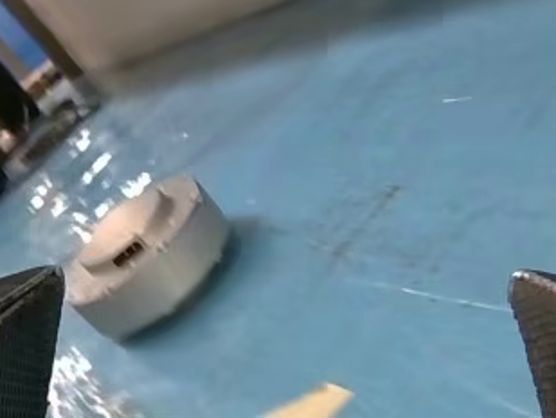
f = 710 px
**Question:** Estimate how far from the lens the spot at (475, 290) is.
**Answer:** 0.258 m

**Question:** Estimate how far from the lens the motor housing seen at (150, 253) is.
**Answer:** 0.363 m

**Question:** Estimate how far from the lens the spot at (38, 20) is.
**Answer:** 1.073 m

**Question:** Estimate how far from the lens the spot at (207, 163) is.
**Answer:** 0.536 m

